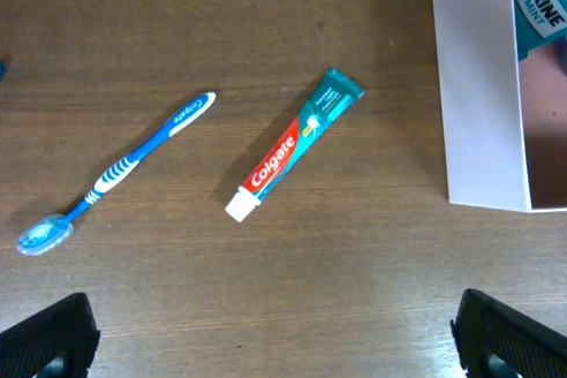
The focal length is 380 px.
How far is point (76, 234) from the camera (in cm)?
29.5
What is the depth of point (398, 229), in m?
0.314
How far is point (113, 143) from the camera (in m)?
0.297
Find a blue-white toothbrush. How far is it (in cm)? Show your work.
Location: (51, 231)
Edge pixels: (23, 252), (211, 104)
Size in pixels = √((211 − 23)² + (252 − 104)²) = 239 px
Real size ≈ 18.1 cm
Depth = focal length × real size / size in pixels = 380 × 18.1 / 239 = 28.8 cm
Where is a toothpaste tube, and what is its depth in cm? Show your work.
Location: (338, 92)
Edge pixels: (226, 208), (348, 79)
Size in pixels = √((348 − 226)² + (208 − 79)²) = 178 px
Real size ≈ 14.3 cm
Depth = focal length × real size / size in pixels = 380 × 14.3 / 178 = 30.5 cm
